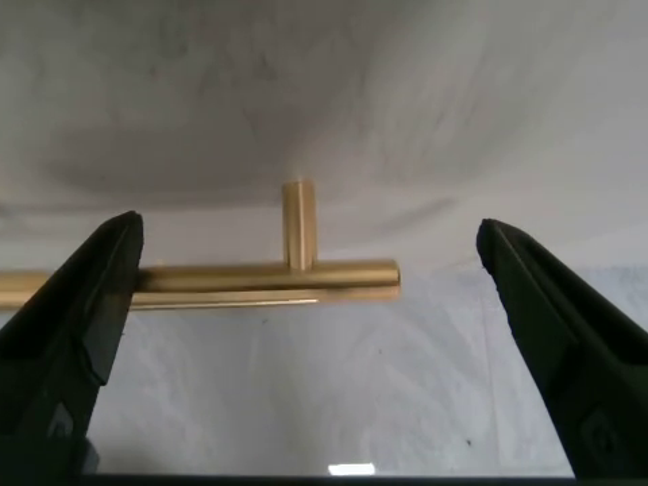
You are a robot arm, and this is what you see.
How far is the surface at x=143, y=369 from where the picture was taken? (Unit: millimeters)
508 millimeters

I need the actual distance from the surface at x=251, y=394 to the surface at x=343, y=442, not the on-screen one. (Unit: millimeters)
125 millimeters

Based on this photo, what's the distance between the surface at x=435, y=326 and the surface at x=374, y=363? (Unit: millimeters)
87 millimeters

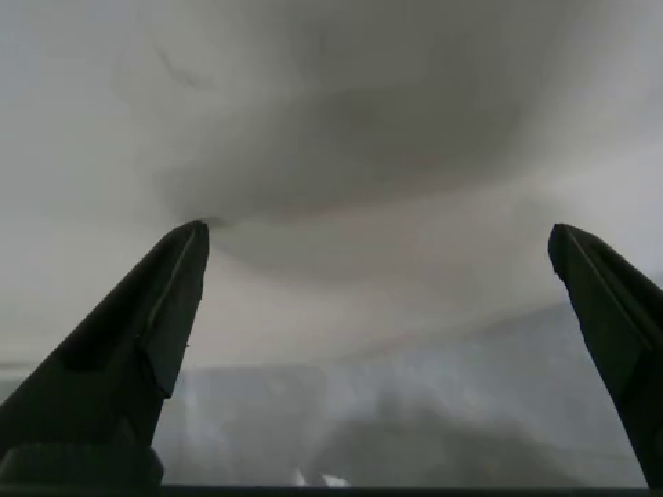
How far is the surface at x=520, y=442 from where the picture was taken? (Unit: millimeters)
608 millimeters

I need the actual distance from the surface at x=397, y=420 to the surface at x=376, y=459, not the on-screen one. (Unit: millimeters)
78 millimeters

Based on this photo, what's the distance between the surface at x=455, y=401 and the surface at x=520, y=442? (Unit: millimeters)
101 millimeters

